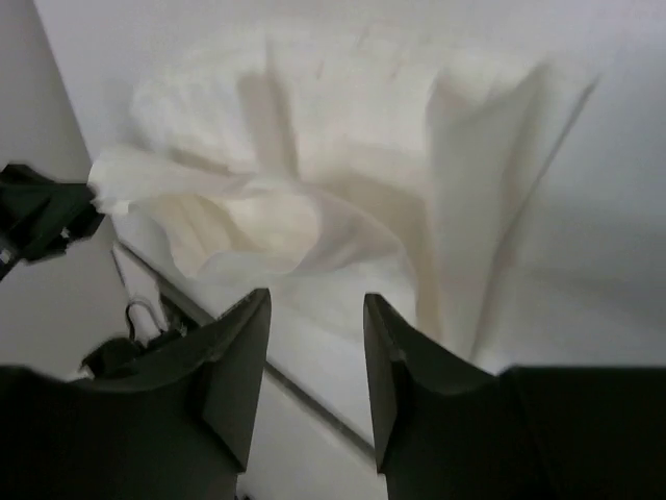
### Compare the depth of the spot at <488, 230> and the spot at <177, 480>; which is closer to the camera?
The spot at <177, 480>.

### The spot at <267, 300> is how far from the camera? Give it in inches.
5.7 in.

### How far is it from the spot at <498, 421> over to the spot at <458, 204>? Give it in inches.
7.2 in.

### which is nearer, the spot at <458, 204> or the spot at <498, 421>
The spot at <498, 421>.

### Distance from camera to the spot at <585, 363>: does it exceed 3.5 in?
Yes.

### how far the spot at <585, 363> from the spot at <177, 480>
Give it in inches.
8.3 in.

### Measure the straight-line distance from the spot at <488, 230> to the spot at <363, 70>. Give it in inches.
4.3 in.

